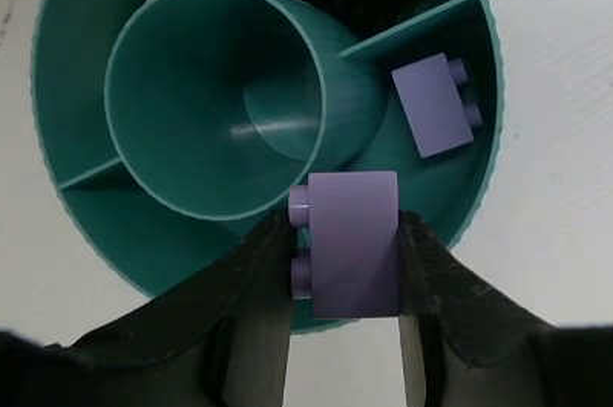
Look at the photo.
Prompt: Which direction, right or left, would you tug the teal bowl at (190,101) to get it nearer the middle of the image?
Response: Right

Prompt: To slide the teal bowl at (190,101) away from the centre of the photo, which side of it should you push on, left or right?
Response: Right

